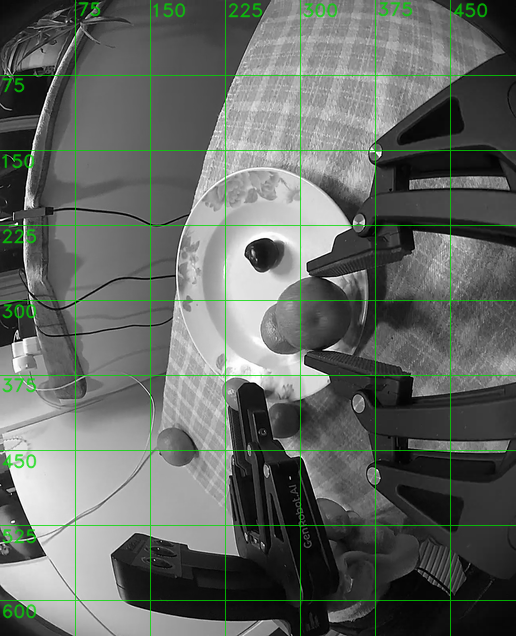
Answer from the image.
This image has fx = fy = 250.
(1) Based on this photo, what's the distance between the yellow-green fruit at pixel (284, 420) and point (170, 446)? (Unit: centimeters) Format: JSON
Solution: {"result_cm": 25.3}
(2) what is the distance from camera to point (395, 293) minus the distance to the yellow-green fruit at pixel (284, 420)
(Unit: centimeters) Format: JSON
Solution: {"result_cm": -6.0}
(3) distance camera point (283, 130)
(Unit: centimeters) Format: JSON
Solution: {"result_cm": 15.9}
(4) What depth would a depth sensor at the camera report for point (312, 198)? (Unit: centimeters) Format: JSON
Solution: {"result_cm": 13.2}
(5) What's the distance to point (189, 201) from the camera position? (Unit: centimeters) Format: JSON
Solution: {"result_cm": 42.3}
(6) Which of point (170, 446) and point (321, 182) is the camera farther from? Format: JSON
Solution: {"result": "point (170, 446)"}
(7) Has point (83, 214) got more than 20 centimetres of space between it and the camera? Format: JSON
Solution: {"result": true}
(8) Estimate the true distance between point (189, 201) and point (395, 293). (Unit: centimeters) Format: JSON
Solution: {"result_cm": 41.1}
